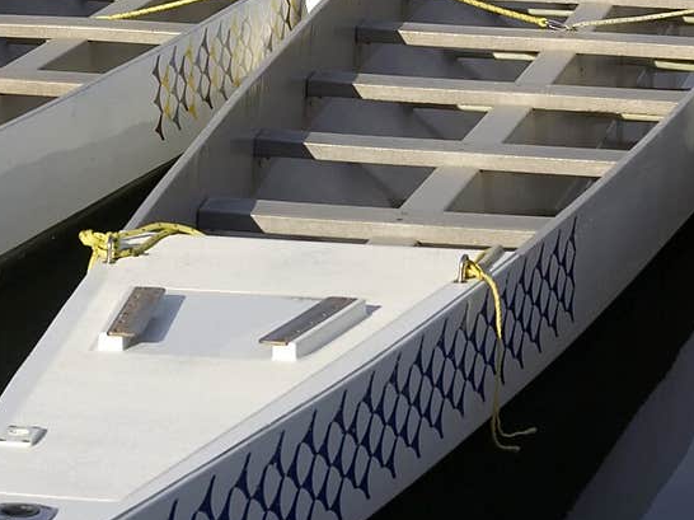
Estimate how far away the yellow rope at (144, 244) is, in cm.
703.1
